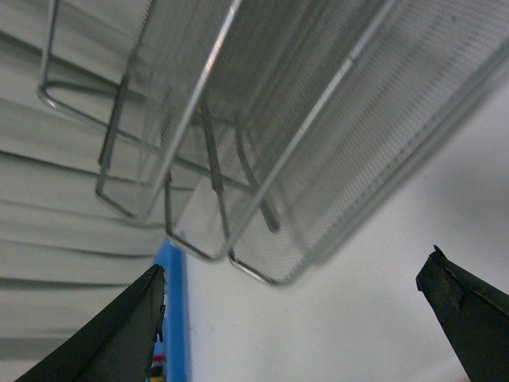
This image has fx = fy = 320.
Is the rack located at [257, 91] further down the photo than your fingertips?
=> Nope.
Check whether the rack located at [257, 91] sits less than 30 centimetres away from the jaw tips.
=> Nope.
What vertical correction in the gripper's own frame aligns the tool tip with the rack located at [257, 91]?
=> 3.9 centimetres down.
